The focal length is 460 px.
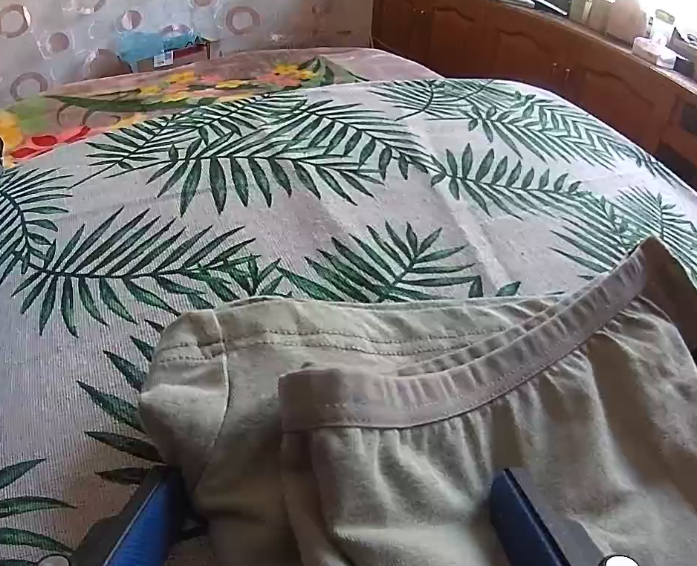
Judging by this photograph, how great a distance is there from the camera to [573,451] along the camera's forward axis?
0.113m

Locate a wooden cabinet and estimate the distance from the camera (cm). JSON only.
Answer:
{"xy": [608, 75], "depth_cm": 111.4}

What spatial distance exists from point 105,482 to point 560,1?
1958mm

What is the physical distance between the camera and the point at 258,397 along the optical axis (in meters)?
0.109

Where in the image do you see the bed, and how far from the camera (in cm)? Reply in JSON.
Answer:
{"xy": [348, 193], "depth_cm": 21.9}

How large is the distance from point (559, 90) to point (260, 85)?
93.0 centimetres

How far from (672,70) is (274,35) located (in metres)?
1.522

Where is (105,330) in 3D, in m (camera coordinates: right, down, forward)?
(-0.087, 0.014, 0.149)

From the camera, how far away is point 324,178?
0.228 meters

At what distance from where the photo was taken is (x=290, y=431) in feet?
0.333

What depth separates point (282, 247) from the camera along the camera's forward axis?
18.6 cm

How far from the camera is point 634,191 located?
0.881ft

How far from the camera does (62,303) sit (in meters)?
0.157

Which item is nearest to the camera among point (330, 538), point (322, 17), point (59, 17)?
point (330, 538)

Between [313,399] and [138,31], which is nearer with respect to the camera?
[313,399]

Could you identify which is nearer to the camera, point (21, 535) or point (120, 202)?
point (21, 535)

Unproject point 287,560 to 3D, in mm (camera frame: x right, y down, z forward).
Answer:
(-14, 61, 87)

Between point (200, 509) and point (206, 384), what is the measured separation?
3.2 centimetres

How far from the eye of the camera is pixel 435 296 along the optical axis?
0.172 m
